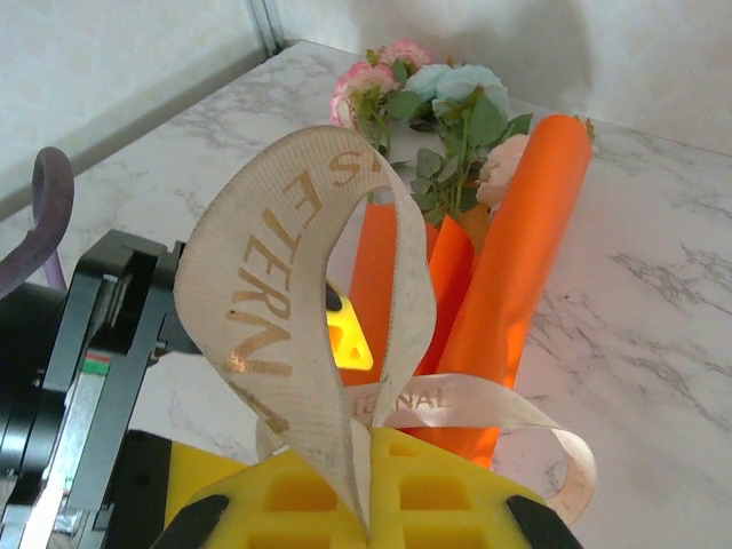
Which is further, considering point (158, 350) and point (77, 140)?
point (77, 140)

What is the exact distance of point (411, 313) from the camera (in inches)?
4.26

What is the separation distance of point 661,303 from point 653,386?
6.9 cm

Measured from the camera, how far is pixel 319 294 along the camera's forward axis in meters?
0.076

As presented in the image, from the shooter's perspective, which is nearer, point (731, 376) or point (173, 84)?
point (731, 376)

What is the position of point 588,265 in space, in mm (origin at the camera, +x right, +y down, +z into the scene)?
(176, -10, 353)

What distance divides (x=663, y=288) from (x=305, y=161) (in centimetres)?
34.5

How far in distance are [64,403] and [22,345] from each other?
0.77 inches

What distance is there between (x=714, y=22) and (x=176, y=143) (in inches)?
21.66

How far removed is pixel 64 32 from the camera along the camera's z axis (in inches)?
21.01

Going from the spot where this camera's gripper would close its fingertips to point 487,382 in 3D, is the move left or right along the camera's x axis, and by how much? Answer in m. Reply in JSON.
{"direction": "right", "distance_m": 0.055}

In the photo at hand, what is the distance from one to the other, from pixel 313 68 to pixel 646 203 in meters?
0.463

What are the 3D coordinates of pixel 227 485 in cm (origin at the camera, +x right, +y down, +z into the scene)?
(-2.1, 3.1, 6.7)

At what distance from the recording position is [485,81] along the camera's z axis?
1.406ft

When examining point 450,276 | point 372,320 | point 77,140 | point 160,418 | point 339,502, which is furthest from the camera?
point 77,140

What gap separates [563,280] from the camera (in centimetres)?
34.8

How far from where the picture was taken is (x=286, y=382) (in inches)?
2.59

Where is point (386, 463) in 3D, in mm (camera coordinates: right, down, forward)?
(3, 30, 73)

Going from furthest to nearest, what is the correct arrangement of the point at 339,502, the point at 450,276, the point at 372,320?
the point at 372,320
the point at 450,276
the point at 339,502

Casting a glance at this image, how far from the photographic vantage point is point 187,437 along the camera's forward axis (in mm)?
312

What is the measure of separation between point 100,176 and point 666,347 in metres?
0.598

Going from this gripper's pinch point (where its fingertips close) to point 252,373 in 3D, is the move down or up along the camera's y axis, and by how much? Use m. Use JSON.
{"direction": "up", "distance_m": 0.022}

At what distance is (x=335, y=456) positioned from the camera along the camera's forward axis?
6.3 centimetres

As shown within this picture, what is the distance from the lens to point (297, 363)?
0.222 feet

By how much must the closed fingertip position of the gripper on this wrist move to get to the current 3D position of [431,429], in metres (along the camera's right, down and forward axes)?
(0.029, 0.032, 0.110)

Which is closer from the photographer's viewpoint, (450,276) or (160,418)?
(450,276)

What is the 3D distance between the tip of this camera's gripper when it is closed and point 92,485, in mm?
78
